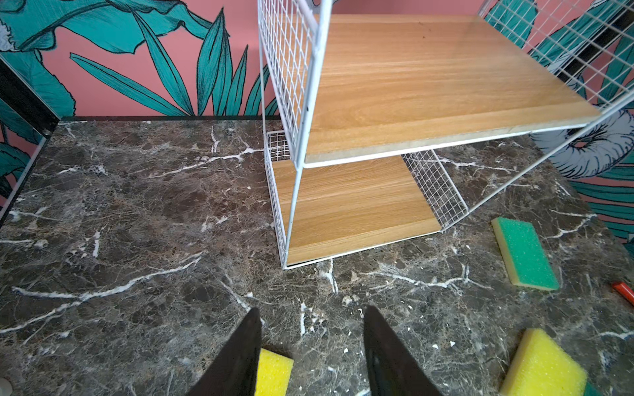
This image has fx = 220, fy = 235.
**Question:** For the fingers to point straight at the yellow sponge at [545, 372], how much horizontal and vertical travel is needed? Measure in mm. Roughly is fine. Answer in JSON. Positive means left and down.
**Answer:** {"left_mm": -323, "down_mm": 255}

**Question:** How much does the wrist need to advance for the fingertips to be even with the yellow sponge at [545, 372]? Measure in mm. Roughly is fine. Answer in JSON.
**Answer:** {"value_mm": 103}

